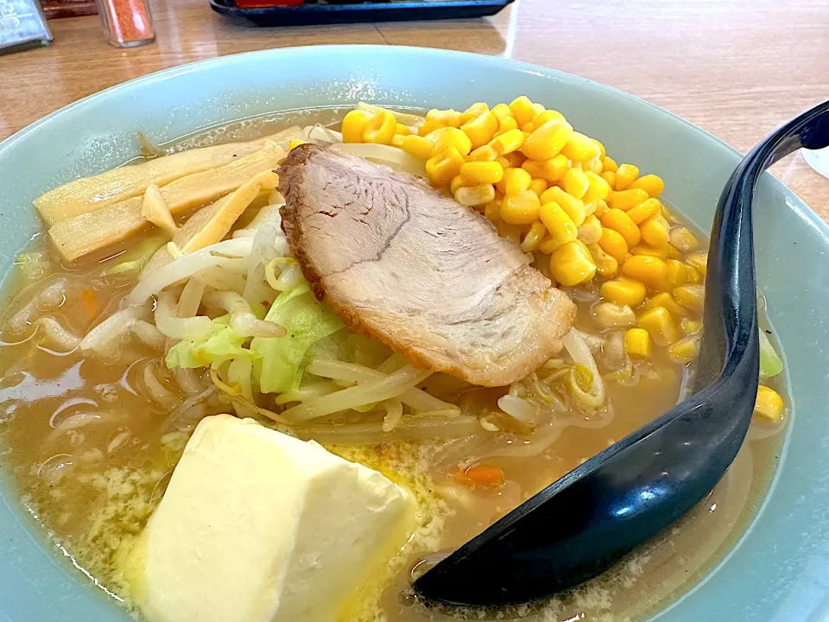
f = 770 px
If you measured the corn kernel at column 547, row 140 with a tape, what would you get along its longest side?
1.2 centimetres.
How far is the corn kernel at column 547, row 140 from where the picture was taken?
17.0 centimetres.
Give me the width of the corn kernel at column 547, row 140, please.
0.7 centimetres.
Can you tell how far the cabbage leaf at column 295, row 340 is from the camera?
14.5 centimetres.
